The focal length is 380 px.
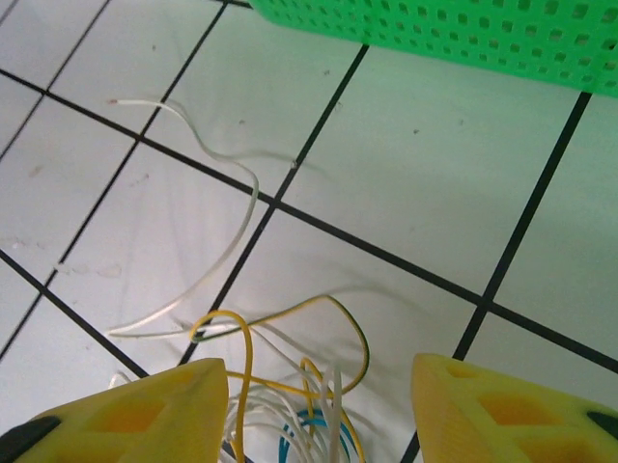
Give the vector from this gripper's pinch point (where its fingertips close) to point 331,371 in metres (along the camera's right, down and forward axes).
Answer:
(0.007, 0.020, 0.058)

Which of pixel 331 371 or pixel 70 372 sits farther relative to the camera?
pixel 70 372

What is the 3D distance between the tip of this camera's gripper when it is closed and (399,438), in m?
0.07

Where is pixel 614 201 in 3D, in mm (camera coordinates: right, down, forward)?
(113, -13, 139)

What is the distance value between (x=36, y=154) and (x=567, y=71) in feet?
0.95

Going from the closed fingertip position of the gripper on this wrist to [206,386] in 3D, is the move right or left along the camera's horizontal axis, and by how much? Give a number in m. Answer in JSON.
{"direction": "left", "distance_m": 0.023}

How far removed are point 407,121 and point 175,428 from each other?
154mm

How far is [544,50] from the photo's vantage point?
13.1 cm

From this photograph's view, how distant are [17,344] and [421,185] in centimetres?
22.4

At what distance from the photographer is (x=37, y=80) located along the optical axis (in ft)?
0.87

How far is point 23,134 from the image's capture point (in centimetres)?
25.3

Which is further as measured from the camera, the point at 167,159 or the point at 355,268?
the point at 167,159

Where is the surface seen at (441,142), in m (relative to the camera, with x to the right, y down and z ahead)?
(0.058, -0.041, 0.165)

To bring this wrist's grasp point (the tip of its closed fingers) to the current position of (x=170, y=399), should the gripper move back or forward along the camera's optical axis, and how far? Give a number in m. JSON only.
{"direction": "back", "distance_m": 0.023}

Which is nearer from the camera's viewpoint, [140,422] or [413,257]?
[140,422]

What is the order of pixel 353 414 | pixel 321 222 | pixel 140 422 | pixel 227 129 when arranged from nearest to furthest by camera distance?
pixel 140 422 < pixel 353 414 < pixel 321 222 < pixel 227 129

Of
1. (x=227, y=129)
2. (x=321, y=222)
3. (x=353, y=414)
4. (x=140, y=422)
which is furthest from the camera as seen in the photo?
(x=227, y=129)

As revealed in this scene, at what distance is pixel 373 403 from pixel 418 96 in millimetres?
134

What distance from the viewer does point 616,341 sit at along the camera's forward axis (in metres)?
0.13

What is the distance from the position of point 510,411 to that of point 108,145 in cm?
23.7

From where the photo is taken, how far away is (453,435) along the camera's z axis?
68 mm

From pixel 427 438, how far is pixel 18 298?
0.754 feet

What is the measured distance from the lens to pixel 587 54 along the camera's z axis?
125mm

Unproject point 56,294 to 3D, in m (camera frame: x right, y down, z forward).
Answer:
(-0.137, 0.032, 0.205)

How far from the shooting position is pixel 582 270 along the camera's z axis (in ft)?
0.45

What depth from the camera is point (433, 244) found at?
154 mm

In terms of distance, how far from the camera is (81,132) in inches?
9.31
